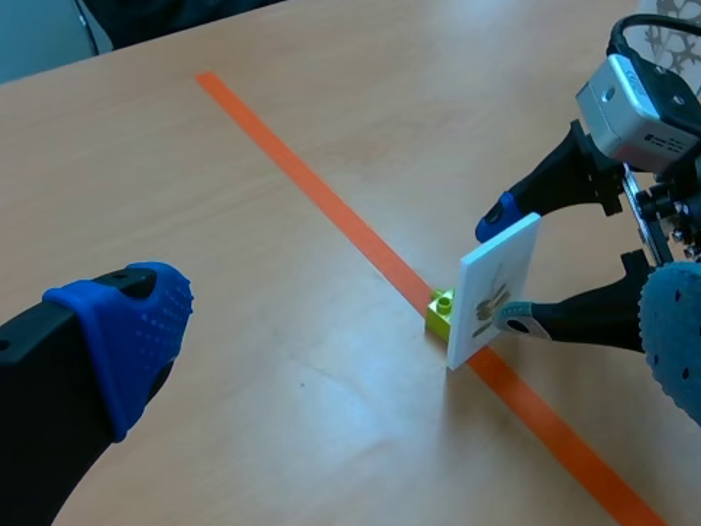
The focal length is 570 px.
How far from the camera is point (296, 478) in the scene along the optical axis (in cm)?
30.2

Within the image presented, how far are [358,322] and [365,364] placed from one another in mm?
30

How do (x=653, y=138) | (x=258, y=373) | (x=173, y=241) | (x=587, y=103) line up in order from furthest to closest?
(x=173, y=241) > (x=258, y=373) > (x=587, y=103) > (x=653, y=138)

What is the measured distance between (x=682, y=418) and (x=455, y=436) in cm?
13.1

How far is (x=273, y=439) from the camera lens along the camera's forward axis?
1.036 feet

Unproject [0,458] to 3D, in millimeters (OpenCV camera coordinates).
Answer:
(-44, 25, 73)

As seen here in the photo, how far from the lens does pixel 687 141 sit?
0.21 meters

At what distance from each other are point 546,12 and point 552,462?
49.4 centimetres

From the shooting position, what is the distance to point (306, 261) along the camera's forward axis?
1.296 feet

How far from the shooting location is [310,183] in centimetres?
44.4

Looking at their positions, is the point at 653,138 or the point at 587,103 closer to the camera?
the point at 653,138

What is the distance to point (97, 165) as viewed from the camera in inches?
18.19

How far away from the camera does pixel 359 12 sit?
60.9 cm

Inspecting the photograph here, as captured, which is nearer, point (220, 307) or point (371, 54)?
point (220, 307)

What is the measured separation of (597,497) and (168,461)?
0.747ft

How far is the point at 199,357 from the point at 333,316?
0.09 metres

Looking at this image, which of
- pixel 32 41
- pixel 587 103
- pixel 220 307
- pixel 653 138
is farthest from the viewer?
pixel 32 41

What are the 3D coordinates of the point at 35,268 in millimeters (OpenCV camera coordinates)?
(-216, 4, 396)

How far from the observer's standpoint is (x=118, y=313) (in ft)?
0.30

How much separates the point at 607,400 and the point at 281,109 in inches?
13.79

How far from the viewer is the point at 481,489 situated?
296 mm

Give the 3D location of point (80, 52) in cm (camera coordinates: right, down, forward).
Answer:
(-44.4, -34.6, 94.7)

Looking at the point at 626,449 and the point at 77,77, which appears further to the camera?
the point at 77,77
